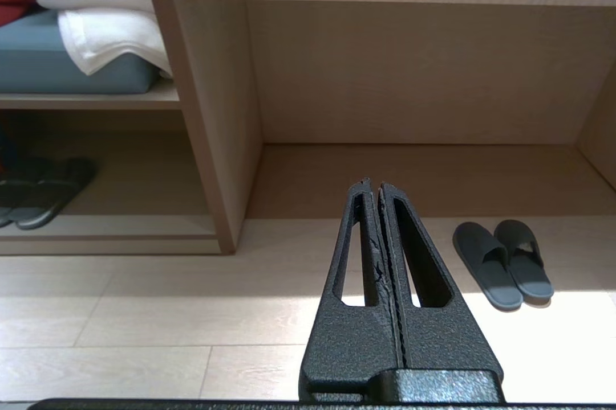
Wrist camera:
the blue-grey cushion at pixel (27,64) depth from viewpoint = 65.1 centimetres
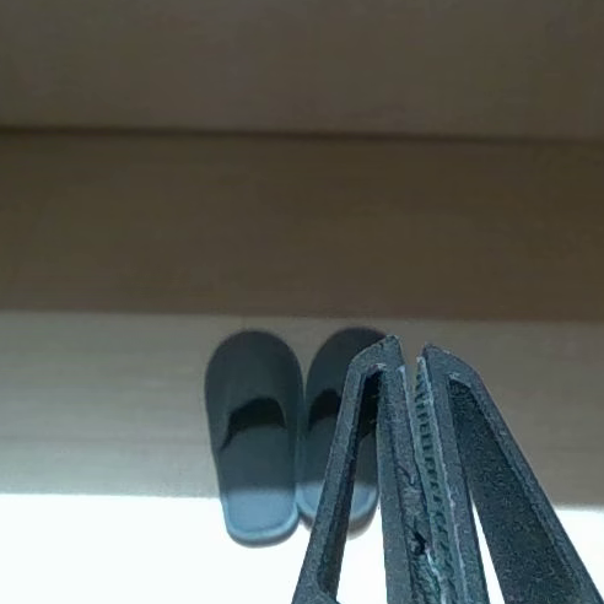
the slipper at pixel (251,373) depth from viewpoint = 86.1 centimetres
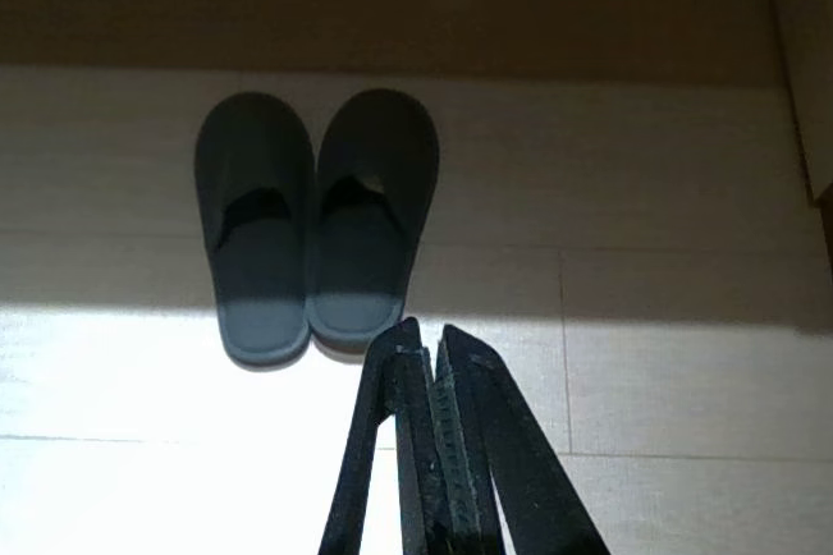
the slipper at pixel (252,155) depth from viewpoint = 73.0 centimetres
